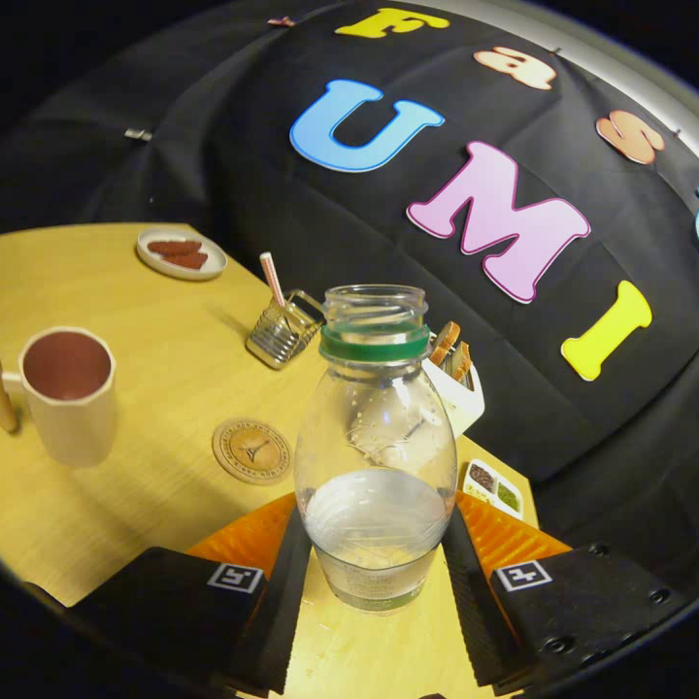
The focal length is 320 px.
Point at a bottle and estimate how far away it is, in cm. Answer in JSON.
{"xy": [376, 445], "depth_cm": 9.0}
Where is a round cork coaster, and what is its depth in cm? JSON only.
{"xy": [250, 448], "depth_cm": 30.6}
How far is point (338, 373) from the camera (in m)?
0.095
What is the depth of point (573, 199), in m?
0.552
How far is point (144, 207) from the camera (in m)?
0.721
